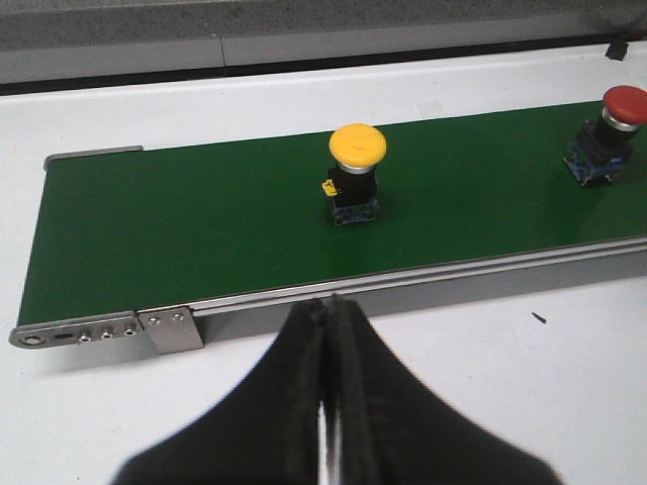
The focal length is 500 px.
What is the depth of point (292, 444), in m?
0.059
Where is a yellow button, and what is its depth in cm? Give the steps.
Position in the image: (358, 146)
Opposite edges: (330, 146), (385, 146)
Apparent span = 385 − 330 = 55 px
Real span ≈ 3.8 cm
Distance from the camera = focal length × real span / apparent span = 500 × 3.8 / 55 = 34.5 cm
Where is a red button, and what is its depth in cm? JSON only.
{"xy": [625, 101], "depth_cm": 36.0}
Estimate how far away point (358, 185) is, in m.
0.348
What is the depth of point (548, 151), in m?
0.436
